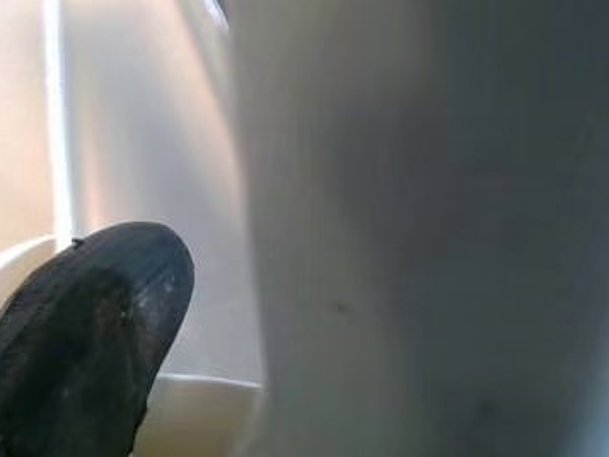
1. Along the viewing direction, how far away is the surface at (127, 360), in cm? Return JSON.
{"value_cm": 7.8}
2. Of the two, the surface at (60, 435) and the surface at (159, 343), which is closest to the camera? Return JSON.
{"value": "surface at (60, 435)"}
3. Depth to the surface at (91, 251), please. In cm, please. Return JSON.
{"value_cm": 9.0}
4. Estimate depth: the surface at (149, 367). In cm, please. Return JSON.
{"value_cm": 8.8}
5. Between the surface at (60, 435) and the surface at (127, 360), what's the distance, in cm? Return JSON.
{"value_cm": 1.3}
